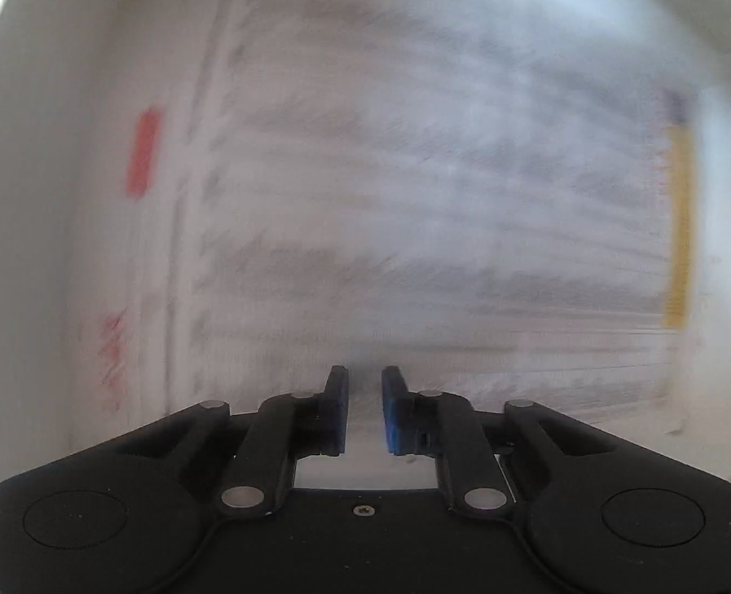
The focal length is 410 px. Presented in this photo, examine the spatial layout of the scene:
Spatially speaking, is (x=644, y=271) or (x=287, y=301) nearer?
(x=287, y=301)

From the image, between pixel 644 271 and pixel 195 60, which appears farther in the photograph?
pixel 644 271

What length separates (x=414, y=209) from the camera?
0.507ft

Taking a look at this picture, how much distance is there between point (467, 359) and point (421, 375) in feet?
0.07

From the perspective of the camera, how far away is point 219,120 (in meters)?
0.14

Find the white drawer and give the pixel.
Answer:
[23,197]

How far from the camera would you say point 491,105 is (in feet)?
0.54

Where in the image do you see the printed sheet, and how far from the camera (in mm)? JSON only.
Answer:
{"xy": [410, 197], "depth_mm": 154}

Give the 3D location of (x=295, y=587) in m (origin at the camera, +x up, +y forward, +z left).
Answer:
(-0.039, 0.044, 0.009)

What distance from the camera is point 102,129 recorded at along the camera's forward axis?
12.6 centimetres

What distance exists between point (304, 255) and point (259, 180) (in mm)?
32

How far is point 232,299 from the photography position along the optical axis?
0.471 ft

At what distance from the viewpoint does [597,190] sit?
180mm

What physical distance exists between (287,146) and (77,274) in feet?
0.32

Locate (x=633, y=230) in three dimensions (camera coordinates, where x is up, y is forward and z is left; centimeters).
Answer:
(3.4, 18.9, -14.7)

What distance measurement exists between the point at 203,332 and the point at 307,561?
109mm

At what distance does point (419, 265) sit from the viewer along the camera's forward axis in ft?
0.51

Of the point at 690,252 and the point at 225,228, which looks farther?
the point at 690,252

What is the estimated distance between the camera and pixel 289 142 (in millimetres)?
146
